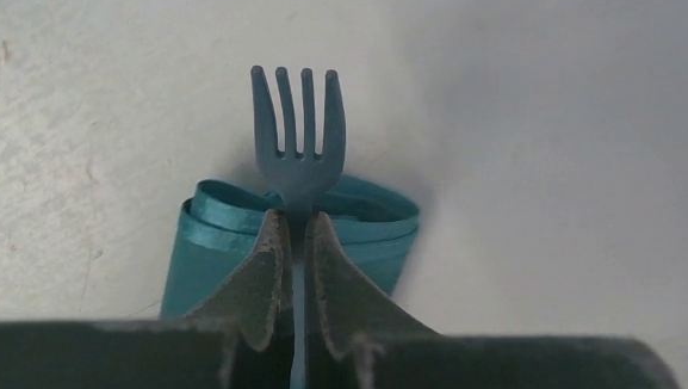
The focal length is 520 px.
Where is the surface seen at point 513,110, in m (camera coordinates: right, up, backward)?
(0.067, 0.034, -0.207)

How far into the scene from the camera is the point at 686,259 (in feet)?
0.802

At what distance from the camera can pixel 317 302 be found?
0.085 metres

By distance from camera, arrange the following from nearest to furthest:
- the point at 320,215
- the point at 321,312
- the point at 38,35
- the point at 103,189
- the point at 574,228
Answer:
1. the point at 321,312
2. the point at 320,215
3. the point at 38,35
4. the point at 103,189
5. the point at 574,228

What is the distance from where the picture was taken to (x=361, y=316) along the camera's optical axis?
7.9 cm

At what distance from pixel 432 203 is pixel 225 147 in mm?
89

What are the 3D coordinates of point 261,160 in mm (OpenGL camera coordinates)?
(-22, 9, -135)

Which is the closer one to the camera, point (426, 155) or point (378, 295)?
point (378, 295)

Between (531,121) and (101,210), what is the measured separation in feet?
0.588

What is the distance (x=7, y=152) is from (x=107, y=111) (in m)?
0.045

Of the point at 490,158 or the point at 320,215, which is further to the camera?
the point at 490,158

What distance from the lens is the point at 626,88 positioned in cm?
20.8

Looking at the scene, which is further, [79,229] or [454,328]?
[454,328]

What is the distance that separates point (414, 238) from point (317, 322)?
14.3 cm

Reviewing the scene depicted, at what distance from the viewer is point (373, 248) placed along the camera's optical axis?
0.193 m

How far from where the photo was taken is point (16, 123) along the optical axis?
190mm

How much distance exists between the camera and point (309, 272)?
10.0 cm

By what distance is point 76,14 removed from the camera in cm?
17.6

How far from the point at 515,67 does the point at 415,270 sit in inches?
3.75

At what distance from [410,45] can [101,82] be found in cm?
11.8

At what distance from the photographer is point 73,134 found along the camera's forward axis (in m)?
0.194

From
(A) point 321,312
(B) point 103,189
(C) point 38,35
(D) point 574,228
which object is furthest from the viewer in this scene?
(D) point 574,228

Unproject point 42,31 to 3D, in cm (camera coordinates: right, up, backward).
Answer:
(-11.1, 6.0, -17.7)
